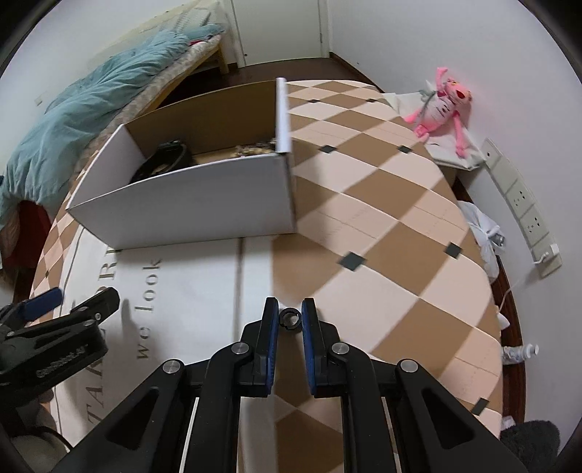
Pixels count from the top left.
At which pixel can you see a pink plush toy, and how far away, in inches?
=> (441, 102), 19.2 in
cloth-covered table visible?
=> Yes.
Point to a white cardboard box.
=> (196, 203)
